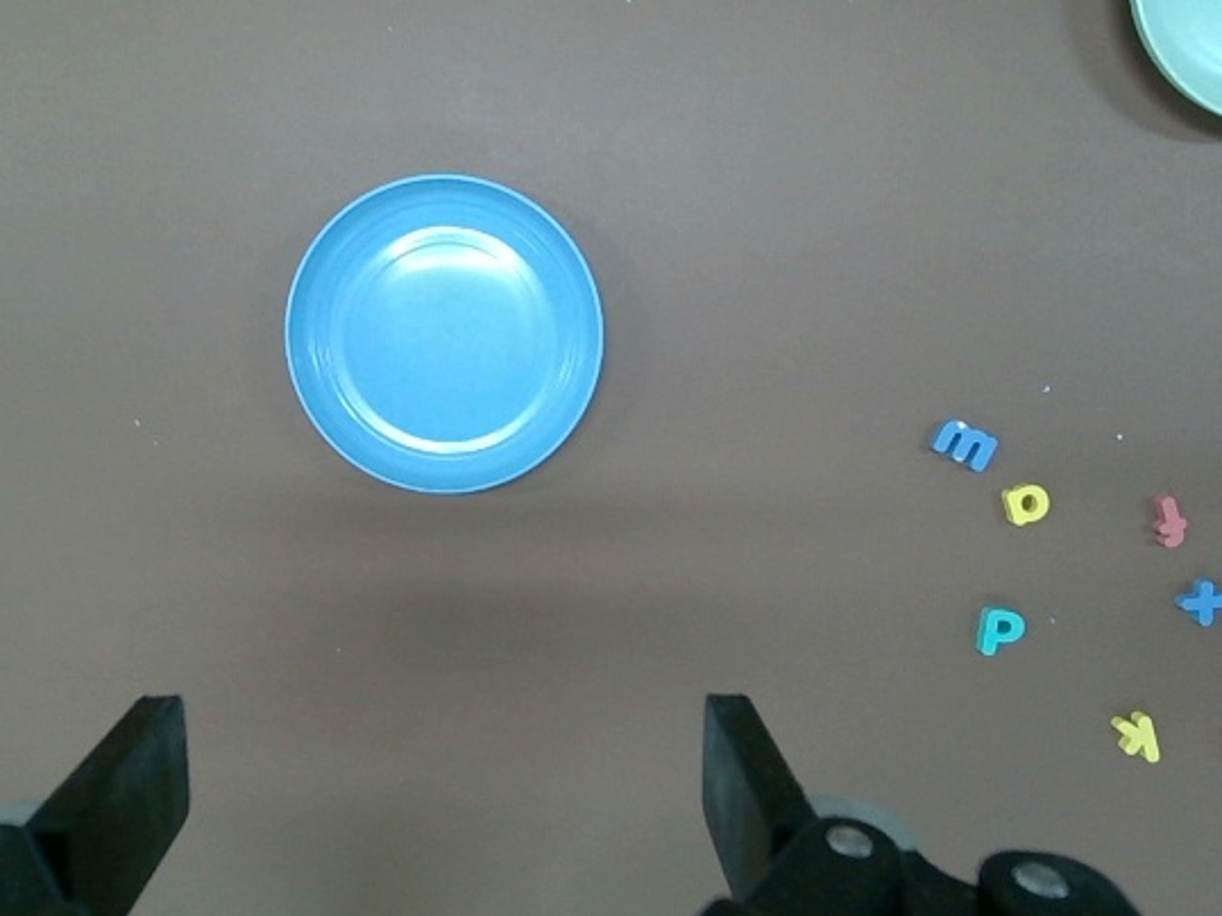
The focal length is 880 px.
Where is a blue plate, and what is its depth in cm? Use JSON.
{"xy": [443, 316], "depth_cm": 56.1}
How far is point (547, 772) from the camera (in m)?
0.596
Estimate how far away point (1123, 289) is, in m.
0.554
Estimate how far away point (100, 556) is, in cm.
59.2
